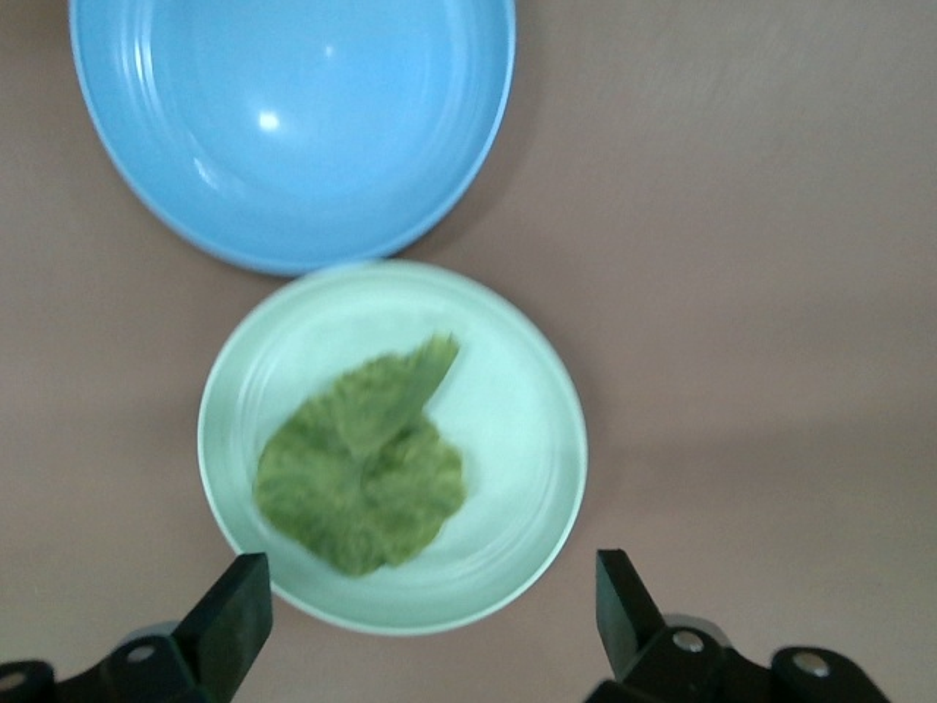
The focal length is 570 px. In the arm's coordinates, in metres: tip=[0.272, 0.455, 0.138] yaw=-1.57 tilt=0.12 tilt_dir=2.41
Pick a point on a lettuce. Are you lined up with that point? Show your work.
Lettuce: at (365, 469)
Where the gripper would land: (468, 417)
Gap right in the picture ≈ -0.053 m
Gap up in the picture ≈ -0.026 m
Picture right, in the arm's axes = (cos(yaw), sin(yaw)) = (cos(-1.57), sin(-1.57)) = (0.001, -1.000)
Picture up, in the arm's axes = (-sin(yaw), cos(yaw)) = (1.000, 0.001)
Move = gap right × picture right + gap up × picture up = -0.053 × (0.001, -1.000) + (-0.026) × (1.000, 0.001) = (-0.026, 0.053) m
Goal = tip + move = (0.272, 0.455) + (-0.026, 0.053) = (0.246, 0.508) m
Distance to move = √((-0.026)² + 0.053²) = 0.059 m
Lined up (within 0.02 m)? 0.059 ≥ 0.02, so no
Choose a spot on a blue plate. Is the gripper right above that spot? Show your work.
Blue plate: at (292, 119)
Where the gripper would land: (468, 417)
Gap right in the picture ≈ -0.084 m
Gap up in the picture ≈ 0.149 m
Picture right, in the arm's axes = (cos(yaw), sin(yaw)) = (cos(-1.57), sin(-1.57)) = (0.001, -1.000)
Picture up, in the arm's axes = (-sin(yaw), cos(yaw)) = (1.000, 0.001)
Move = gap right × picture right + gap up × picture up = -0.084 × (0.001, -1.000) + 0.149 × (1.000, 0.001) = (0.149, 0.084) m
Goal = tip + move = (0.272, 0.455) + (0.149, 0.084) = (0.421, 0.539) m
Distance to move = √(0.149² + 0.084²) = 0.171 m
Lined up (within 0.02 m)? 0.171 ≥ 0.02, so no
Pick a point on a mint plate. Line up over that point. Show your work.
Mint plate: at (513, 440)
Where the gripper would land: (468, 417)
Gap right in the picture ≈ 0.023 m
Gap up in the picture ≈ -0.012 m
Picture right, in the arm's axes = (cos(yaw), sin(yaw)) = (cos(-1.57), sin(-1.57)) = (0.001, -1.000)
Picture up, in the arm's axes = (-sin(yaw), cos(yaw)) = (1.000, 0.001)
Move = gap right × picture right + gap up × picture up = 0.023 × (0.001, -1.000) + (-0.012) × (1.000, 0.001) = (-0.012, -0.023) m
Goal = tip + move = (0.272, 0.455) + (-0.012, -0.023) = (0.260, 0.432) m
Distance to move = √((-0.012)² + (-0.023)²) = 0.026 m
Lined up before the move (within 0.02 m)? 0.026 ≥ 0.02, so no
